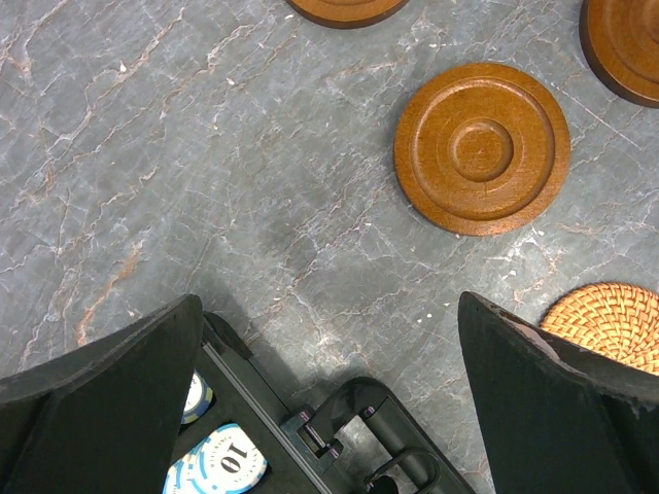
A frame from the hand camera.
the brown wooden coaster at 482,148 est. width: 10.9 cm.
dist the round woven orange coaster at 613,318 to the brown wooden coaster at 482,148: 13.6 cm.
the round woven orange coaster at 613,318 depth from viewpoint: 27.9 cm.
